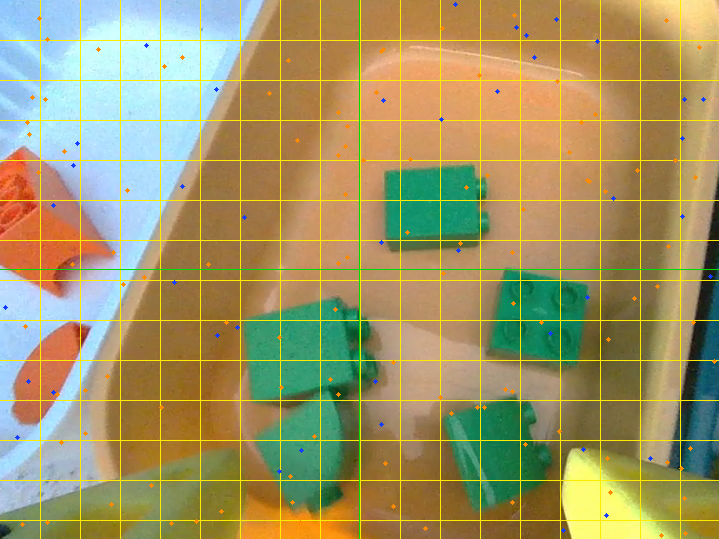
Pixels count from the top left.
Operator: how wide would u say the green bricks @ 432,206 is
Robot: about 38mm
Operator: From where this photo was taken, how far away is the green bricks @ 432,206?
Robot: about 202mm
